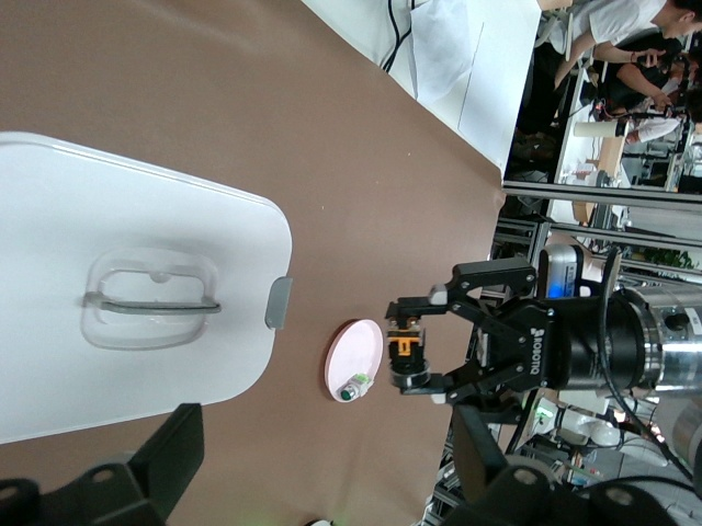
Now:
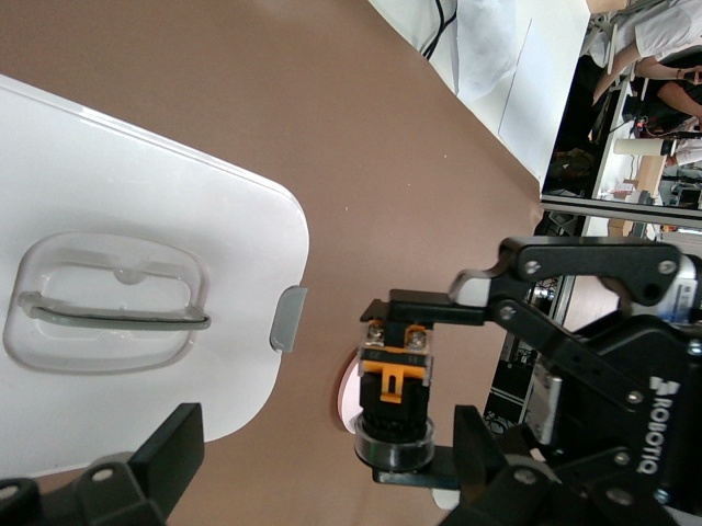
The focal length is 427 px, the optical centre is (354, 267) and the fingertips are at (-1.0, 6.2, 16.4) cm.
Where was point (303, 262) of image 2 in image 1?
[288, 257]
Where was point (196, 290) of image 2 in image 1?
[208, 284]
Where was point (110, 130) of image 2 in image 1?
[138, 172]
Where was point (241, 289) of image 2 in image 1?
[241, 282]
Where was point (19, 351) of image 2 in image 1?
[88, 334]
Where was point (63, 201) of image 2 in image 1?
[112, 226]
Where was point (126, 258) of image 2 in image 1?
[157, 263]
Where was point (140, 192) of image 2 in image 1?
[163, 214]
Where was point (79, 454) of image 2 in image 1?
[132, 408]
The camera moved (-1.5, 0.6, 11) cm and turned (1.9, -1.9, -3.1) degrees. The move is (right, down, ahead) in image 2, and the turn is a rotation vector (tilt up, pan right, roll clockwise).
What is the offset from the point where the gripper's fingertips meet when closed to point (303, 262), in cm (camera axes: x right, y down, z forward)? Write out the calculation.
In image 1: (288, 257)
Lens distortion: small
Corrected for the turn = (288, 257) rotated by (-1.9, 1.9, 3.1) degrees = (303, 268)
Parallax in y = 268 − 262 = 6 px, too small to triangulate
Depth ≈ 40.6 cm
Right of the camera = (x − centre x) × depth ÷ focal length = (303 − 354) × 40.6 ÷ 427 = -4.8 cm
Down from the camera = (y − centre y) × depth ÷ focal length = (262 − 267) × 40.6 ÷ 427 = -0.5 cm
Offset = (right, down, depth) − fingertips = (-4.8, -0.5, 40.6) − (-1.0, 6.2, 16.4) = (-3.8, -6.7, 24.2) cm
Would the fingertips close on that exact spot? no
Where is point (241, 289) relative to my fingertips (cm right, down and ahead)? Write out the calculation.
In image 1: (241, 282)
Lens distortion: small, but there's too little parallax to triangulate reliably
Depth ≈ 36.1 cm
Right of the camera = (x − centre x) × depth ÷ focal length = (241 − 354) × 36.1 ÷ 427 = -9.6 cm
Down from the camera = (y − centre y) × depth ÷ focal length = (289 − 267) × 36.1 ÷ 427 = 1.9 cm
Offset = (right, down, depth) − fingertips = (-9.6, 1.9, 36.1) − (-1.0, 6.2, 16.4) = (-8.6, -4.3, 19.7) cm
Would the fingertips close on that exact spot? no
